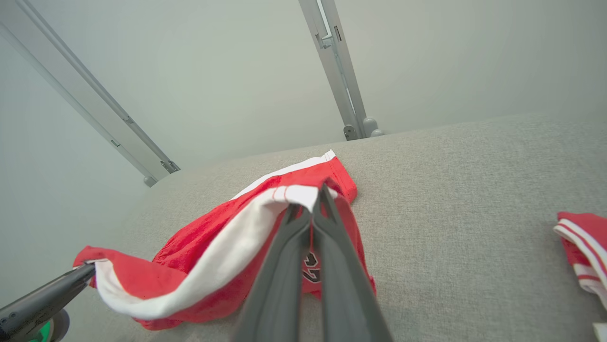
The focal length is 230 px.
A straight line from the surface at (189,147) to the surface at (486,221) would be 44 in long.
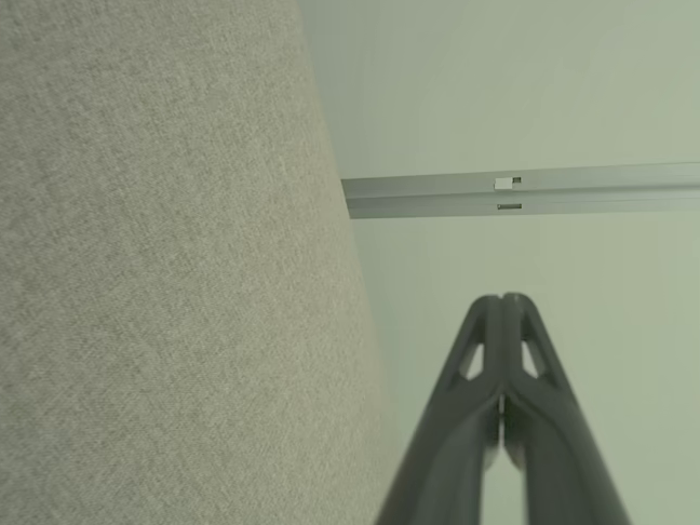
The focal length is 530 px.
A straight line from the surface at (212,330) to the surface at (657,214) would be 24 in long.
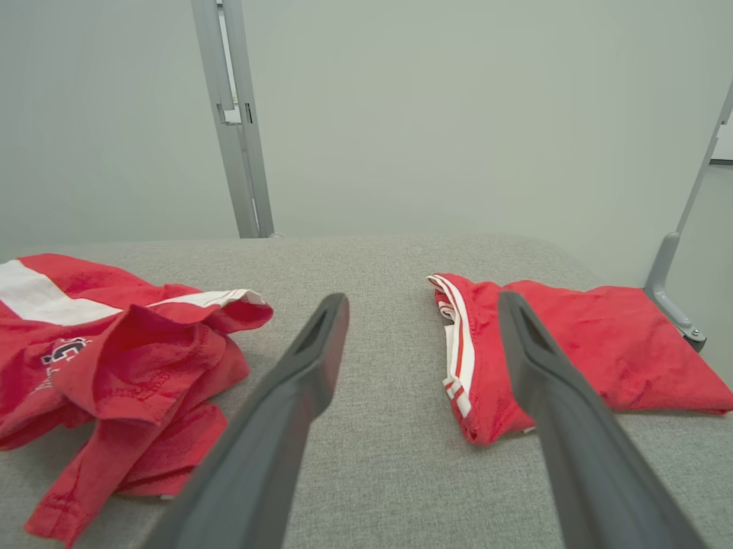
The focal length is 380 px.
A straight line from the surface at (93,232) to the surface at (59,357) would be 29 in long.
